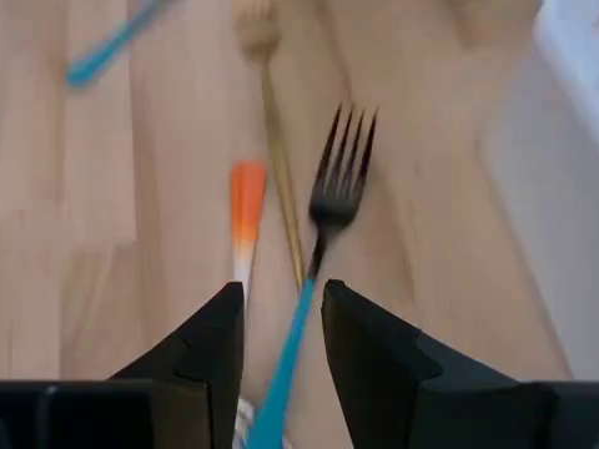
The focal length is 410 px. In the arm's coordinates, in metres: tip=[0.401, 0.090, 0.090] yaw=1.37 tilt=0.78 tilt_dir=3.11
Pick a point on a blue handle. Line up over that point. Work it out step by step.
Blue handle: at (270, 422)
Going straight down, the gripper lands at: (301, 342)
Error right in the picture ≈ -0.015 m
Error up in the picture ≈ -0.036 m
Picture right, in the arm's axes = (cos(yaw), sin(yaw)) = (cos(1.37), sin(1.37)) = (0.199, 0.980)
Picture up, in the arm's axes = (-sin(yaw), cos(yaw)) = (-0.980, 0.199)
Move = error right · picture right + error up · picture up = -0.015 · (0.199, 0.980) + (-0.036) · (-0.980, 0.199) = (0.032, -0.022) m
Goal = tip + move = (0.401, 0.090) + (0.032, -0.022) = (0.433, 0.068) m
Distance to move = √(0.032² + (-0.022)²) = 0.039 m
Lined up already (within 0.02 m)? 0.039 ≥ 0.02, so no
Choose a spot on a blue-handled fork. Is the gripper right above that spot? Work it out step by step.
Blue-handled fork: at (340, 185)
Going straight down, the gripper lands at: (301, 342)
Error right in the picture ≈ 0.025 m
Error up in the picture ≈ 0.083 m
Picture right, in the arm's axes = (cos(yaw), sin(yaw)) = (cos(1.37), sin(1.37)) = (0.199, 0.980)
Picture up, in the arm's axes = (-sin(yaw), cos(yaw)) = (-0.980, 0.199)
Move = error right · picture right + error up · picture up = 0.025 · (0.199, 0.980) + 0.083 · (-0.980, 0.199) = (-0.076, 0.041) m
Goal = tip + move = (0.401, 0.090) + (-0.076, 0.041) = (0.325, 0.131) m
Distance to move = √((-0.076)² + 0.041²) = 0.086 m
Lined up (within 0.02 m)? 0.086 ≥ 0.02, so no
